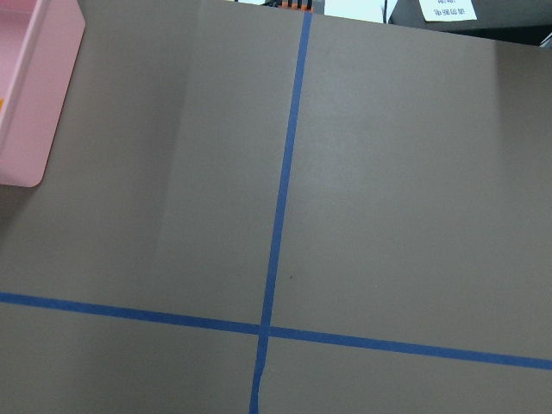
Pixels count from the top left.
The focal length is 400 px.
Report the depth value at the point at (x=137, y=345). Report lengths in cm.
39.5 centimeters.
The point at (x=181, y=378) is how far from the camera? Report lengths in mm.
Roughly 390 millimeters from the viewpoint.
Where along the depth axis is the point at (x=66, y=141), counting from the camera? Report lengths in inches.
Around 17.7 inches.
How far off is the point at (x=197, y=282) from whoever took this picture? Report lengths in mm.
Looks like 416 millimeters.
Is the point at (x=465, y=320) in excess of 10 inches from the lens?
Yep
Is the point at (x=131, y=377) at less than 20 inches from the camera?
Yep
